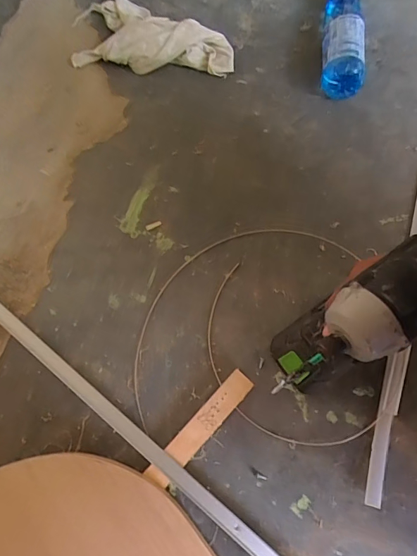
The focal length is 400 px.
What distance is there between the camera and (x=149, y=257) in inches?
21.36

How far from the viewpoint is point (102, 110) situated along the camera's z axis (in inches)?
24.30

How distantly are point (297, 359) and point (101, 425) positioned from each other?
244 mm

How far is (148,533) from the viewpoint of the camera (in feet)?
1.34

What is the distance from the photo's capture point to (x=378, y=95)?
1.999 feet

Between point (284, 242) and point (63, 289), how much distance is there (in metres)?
0.31

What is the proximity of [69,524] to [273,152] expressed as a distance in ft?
1.79

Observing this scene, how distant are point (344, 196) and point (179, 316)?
0.964 feet

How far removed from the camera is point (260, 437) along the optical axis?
46.8 centimetres

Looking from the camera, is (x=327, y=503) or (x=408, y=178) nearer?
(x=327, y=503)

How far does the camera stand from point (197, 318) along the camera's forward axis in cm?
51.4

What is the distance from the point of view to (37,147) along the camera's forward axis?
1.982 ft

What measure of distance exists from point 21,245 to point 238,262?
0.996 feet

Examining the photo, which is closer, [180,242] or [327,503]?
[327,503]

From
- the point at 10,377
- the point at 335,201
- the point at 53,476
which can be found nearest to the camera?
the point at 53,476

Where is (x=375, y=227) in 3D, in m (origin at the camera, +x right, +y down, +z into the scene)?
(0.237, -0.071, 0.562)

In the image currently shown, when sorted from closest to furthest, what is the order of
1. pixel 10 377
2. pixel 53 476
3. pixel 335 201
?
pixel 53 476
pixel 10 377
pixel 335 201

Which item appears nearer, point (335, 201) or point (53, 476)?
point (53, 476)

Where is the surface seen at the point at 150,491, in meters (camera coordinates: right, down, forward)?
(-0.062, 0.228, 0.419)

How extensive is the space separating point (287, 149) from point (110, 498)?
52.1cm

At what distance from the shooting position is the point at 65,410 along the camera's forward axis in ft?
1.56

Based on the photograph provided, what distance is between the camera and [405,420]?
0.47 metres

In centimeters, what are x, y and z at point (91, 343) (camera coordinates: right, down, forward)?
(-15.0, 8.4, 50.3)
